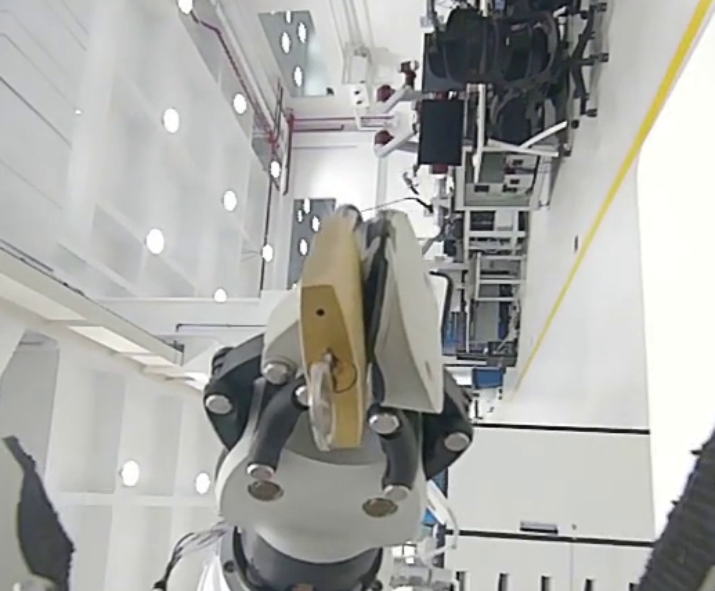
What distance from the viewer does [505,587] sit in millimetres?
2171

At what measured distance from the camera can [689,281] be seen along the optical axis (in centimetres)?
54.2

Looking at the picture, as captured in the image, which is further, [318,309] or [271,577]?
[271,577]

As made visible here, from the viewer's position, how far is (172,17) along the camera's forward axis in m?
6.092

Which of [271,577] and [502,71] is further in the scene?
[502,71]

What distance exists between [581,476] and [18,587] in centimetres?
244.1

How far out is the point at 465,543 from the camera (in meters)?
2.234

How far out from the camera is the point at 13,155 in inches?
158.07

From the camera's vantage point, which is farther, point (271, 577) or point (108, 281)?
point (108, 281)

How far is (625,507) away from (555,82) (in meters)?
3.304

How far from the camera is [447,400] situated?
0.691ft

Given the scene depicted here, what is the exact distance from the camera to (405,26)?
6657mm

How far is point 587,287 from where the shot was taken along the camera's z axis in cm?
410.2

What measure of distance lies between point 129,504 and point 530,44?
4.430m

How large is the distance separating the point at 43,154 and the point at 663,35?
3500 mm

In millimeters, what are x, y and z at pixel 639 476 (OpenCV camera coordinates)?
(994, 627, 2282)

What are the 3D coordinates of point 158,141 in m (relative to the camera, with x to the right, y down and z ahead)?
(-1.672, -1.296, 5.777)
